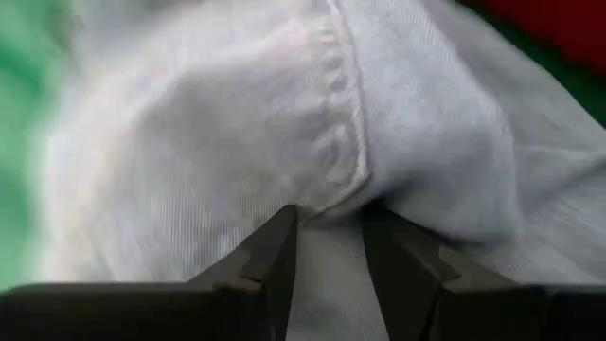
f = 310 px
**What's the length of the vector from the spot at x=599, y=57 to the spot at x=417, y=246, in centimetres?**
25.1 cm

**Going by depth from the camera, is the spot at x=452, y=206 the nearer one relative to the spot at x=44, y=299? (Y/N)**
N

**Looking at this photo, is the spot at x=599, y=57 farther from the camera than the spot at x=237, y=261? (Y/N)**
Y

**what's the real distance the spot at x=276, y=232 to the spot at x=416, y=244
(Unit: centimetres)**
3.4 cm

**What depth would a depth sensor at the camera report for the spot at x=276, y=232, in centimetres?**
7.9 cm

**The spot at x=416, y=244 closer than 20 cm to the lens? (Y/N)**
Y

